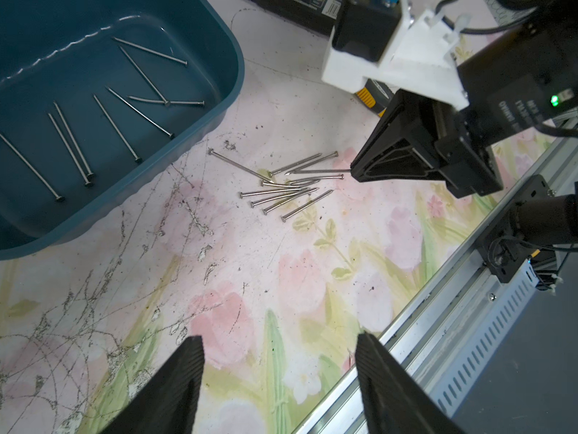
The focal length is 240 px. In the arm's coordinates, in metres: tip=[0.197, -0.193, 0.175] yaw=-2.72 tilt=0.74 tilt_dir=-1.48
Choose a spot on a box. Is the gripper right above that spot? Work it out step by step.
Box: pixel (234, 94)
Where the gripper would land: (235, 301)
Gap right in the image ≈ -0.015 m
Gap up in the image ≈ 0.165 m
Image right, in the arm's axes = (cos(yaw), sin(yaw)) = (cos(-2.72), sin(-2.72)) = (-0.912, -0.409)
Image up, in the arm's axes = (-sin(yaw), cos(yaw)) = (0.409, -0.912)
Move = gap right × image right + gap up × image up = -0.015 × (-0.912, -0.409) + 0.165 × (0.409, -0.912) = (0.081, -0.144) m
Goal = tip + move = (0.197, -0.193) + (0.081, -0.144) = (0.278, -0.337) m
Length of the move = √(0.081² + (-0.144)²) = 0.165 m
Lined up (within 0.02 m)? 0.165 ≥ 0.02, so no
